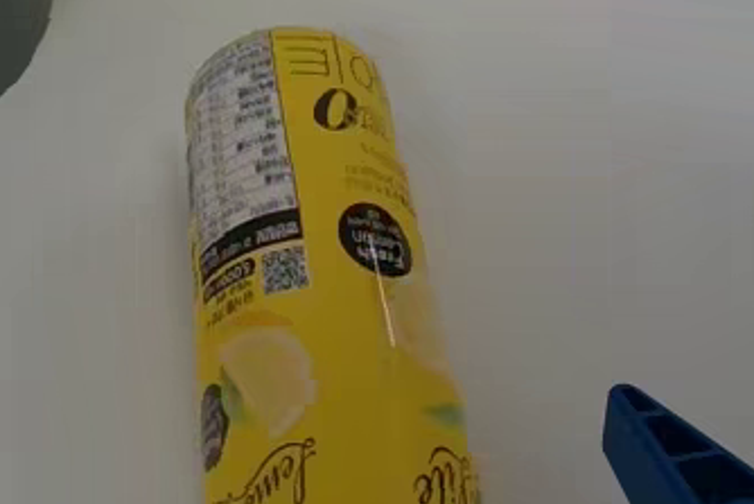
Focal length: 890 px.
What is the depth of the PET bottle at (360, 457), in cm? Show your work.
Actual size ≈ 5.9 cm
Edges: (203, 471), (467, 449)
Size in pixels = sqrt((467 - 203)^2 + (471 - 449)^2) = 265 px
Depth = focal length * actual size / size in pixels = 890 * 5.9 / 265 = 19.8 cm
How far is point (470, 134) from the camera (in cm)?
29.5
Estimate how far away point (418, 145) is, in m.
0.296
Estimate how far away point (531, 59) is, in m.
0.311
